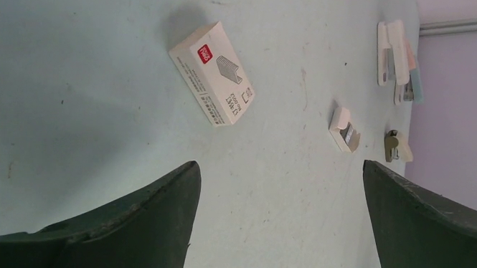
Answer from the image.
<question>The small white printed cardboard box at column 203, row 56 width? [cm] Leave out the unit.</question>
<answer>3</answer>
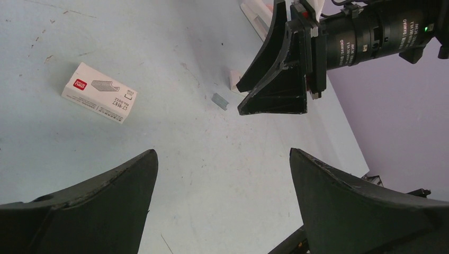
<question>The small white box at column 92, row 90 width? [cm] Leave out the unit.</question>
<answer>3</answer>
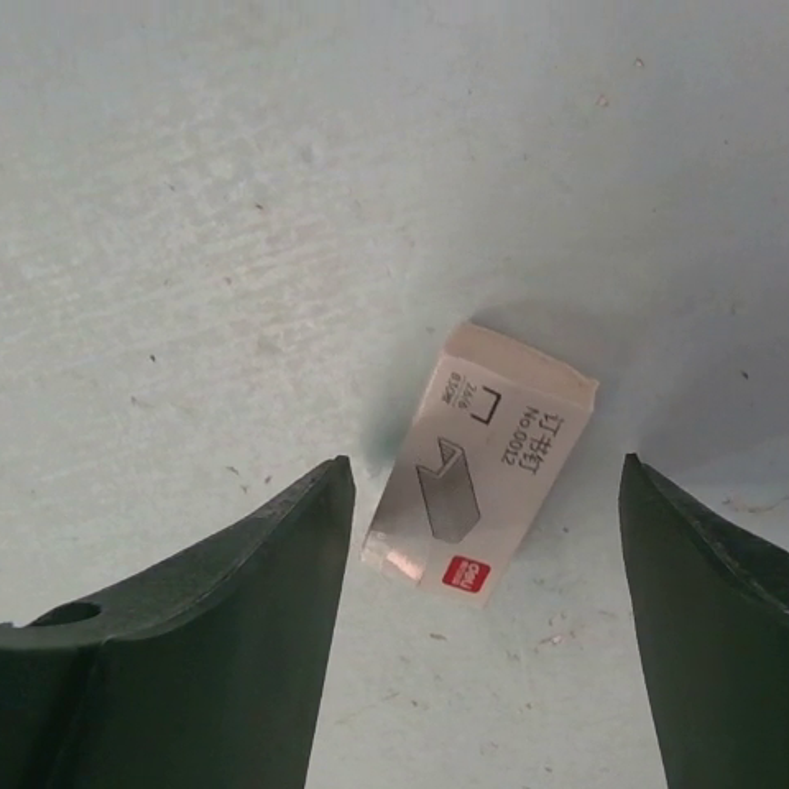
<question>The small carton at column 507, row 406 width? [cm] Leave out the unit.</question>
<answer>3</answer>
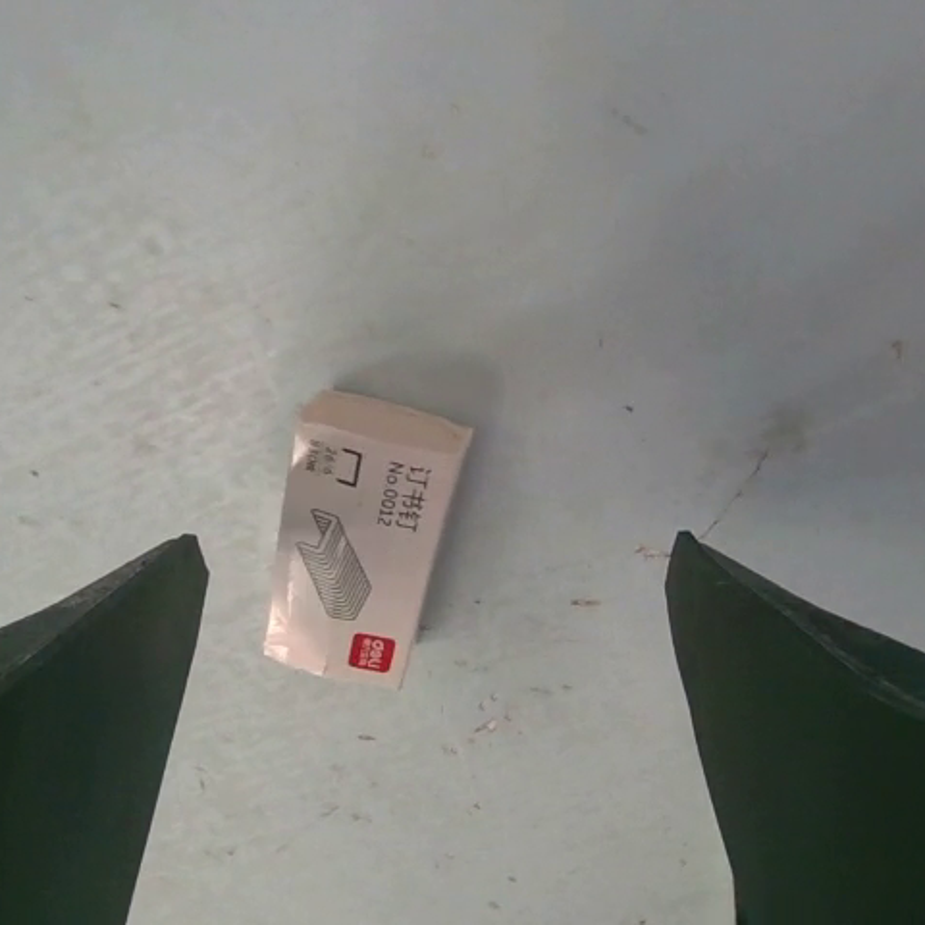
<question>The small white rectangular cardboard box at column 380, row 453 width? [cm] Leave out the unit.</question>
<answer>3</answer>
